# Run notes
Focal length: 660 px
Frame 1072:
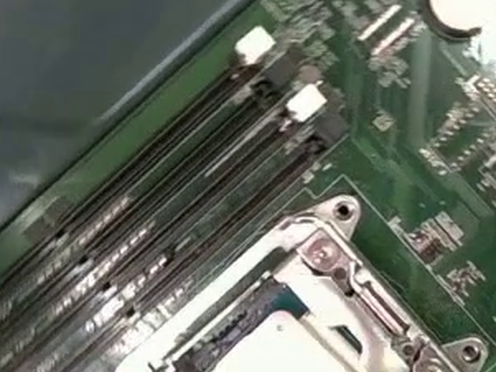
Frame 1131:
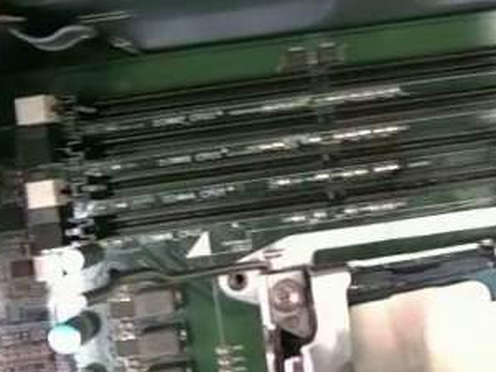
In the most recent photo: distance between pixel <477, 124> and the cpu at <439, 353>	2.4 in
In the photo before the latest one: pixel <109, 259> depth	7.8 in
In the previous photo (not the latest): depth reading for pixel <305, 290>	7.3 in
